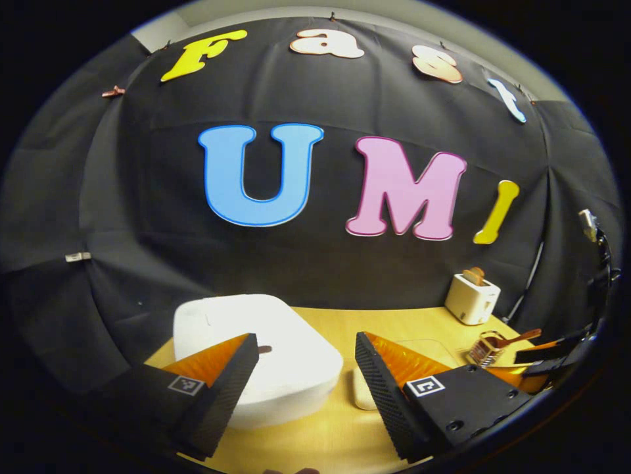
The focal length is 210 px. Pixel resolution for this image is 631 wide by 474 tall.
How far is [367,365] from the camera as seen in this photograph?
0.104m

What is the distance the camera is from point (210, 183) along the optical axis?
0.506 meters

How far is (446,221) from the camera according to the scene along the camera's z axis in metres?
0.554

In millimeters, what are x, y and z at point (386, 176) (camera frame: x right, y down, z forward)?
(187, -181, 508)

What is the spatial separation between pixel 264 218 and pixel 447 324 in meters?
0.741

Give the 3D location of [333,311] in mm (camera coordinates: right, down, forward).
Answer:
(66, 302, 709)

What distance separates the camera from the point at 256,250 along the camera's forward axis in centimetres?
59.3

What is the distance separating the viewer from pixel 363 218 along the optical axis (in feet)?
1.819

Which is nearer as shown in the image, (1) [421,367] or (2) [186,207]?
(1) [421,367]

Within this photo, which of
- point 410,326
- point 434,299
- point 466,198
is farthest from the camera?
point 434,299

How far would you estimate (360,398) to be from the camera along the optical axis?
0.298 meters

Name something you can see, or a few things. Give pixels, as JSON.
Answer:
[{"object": "white rice cooker", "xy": [262, 359]}]

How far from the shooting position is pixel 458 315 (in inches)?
24.12

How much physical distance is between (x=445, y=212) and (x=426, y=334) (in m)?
0.440

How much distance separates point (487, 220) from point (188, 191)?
0.960 meters

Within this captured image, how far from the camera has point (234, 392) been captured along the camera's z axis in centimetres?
7.8

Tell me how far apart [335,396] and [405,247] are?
493mm

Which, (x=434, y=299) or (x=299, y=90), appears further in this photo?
(x=434, y=299)
